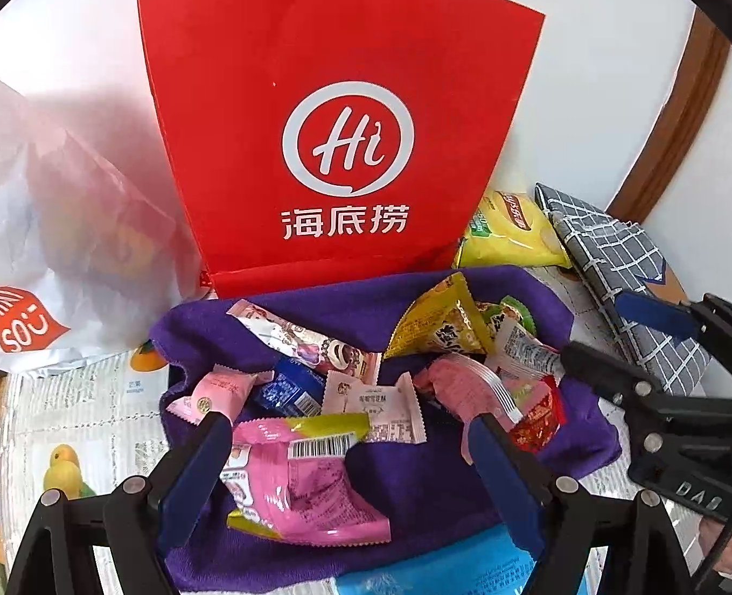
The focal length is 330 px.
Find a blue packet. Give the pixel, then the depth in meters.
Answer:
(443, 594), 0.116 meters

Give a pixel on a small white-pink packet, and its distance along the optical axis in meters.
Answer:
[383,411], 0.219 meters

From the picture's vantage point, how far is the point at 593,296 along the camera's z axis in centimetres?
34.6

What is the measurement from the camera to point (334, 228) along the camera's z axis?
0.799 ft

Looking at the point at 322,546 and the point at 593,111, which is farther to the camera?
the point at 593,111

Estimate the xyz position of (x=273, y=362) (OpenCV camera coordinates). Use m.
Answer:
(-0.073, 0.051, 0.252)

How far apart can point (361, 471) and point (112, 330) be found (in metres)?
0.220

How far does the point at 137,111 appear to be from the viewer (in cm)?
19.7

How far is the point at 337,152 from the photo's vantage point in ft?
0.639

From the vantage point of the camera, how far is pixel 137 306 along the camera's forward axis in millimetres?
215

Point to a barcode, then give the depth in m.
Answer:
(323, 446), 0.162 m

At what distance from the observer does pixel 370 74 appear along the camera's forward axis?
15.7cm

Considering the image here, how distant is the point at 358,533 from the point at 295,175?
22.8cm

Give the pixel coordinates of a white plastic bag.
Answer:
(33,222)

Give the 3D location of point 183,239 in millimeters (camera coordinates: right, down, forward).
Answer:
(-164, -56, 266)

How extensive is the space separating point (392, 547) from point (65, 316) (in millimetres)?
270

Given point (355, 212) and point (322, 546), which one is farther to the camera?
point (355, 212)

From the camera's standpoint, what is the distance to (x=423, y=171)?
220 millimetres

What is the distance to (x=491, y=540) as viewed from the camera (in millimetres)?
140

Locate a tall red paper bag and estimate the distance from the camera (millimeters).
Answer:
(340, 158), 199 millimeters

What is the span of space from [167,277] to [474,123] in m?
0.262

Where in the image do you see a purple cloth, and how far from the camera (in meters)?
(399, 524), 0.186 meters
